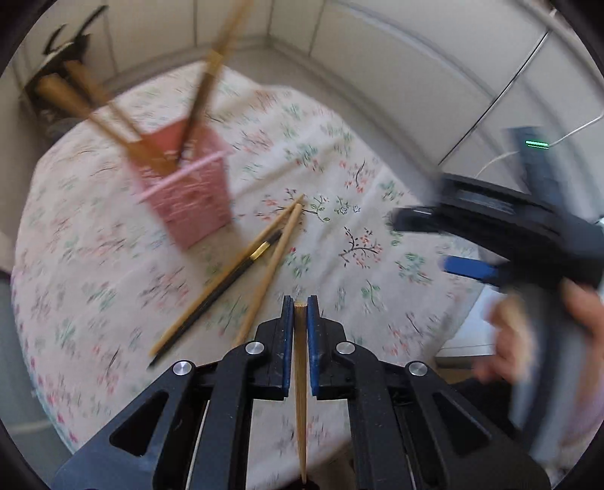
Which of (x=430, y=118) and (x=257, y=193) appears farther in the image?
(x=430, y=118)

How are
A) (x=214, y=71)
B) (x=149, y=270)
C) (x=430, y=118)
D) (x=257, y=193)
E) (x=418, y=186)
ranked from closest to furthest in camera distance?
(x=214, y=71), (x=149, y=270), (x=257, y=193), (x=430, y=118), (x=418, y=186)

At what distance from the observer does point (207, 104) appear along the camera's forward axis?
0.15 metres

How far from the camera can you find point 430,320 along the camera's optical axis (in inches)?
9.43

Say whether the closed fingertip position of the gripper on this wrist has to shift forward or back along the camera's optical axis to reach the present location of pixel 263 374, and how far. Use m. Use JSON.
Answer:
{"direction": "back", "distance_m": 0.064}

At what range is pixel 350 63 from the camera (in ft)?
2.17

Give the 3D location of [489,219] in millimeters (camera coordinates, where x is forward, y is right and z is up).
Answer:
(94, 100, 14)

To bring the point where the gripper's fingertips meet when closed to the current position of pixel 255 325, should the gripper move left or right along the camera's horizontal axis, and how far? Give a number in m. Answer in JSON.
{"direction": "left", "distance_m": 0.043}

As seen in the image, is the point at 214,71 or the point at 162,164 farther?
the point at 162,164

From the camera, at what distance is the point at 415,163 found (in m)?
0.74

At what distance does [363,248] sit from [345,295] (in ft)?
0.20

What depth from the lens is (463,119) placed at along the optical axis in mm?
466

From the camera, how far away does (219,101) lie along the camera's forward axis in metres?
0.30

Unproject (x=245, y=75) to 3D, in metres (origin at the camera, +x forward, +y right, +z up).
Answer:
(0.777, -0.240, 0.731)

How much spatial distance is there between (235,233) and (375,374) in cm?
20.3

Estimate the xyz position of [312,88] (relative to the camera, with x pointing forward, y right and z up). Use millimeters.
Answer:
(806, 43, 655)

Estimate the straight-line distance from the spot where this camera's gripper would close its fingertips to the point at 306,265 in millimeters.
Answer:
109

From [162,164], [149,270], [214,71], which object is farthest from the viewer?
[149,270]

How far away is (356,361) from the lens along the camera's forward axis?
0.225 feet

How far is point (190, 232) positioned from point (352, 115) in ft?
2.67

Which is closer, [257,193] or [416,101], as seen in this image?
[257,193]

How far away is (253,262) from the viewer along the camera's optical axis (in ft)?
0.74

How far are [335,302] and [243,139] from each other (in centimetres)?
23.9

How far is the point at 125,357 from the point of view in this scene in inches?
6.36

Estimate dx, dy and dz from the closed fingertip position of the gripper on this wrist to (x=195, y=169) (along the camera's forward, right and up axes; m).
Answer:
(0.011, -0.072, 0.088)

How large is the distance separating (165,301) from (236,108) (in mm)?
289

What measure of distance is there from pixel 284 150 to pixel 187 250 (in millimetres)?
173
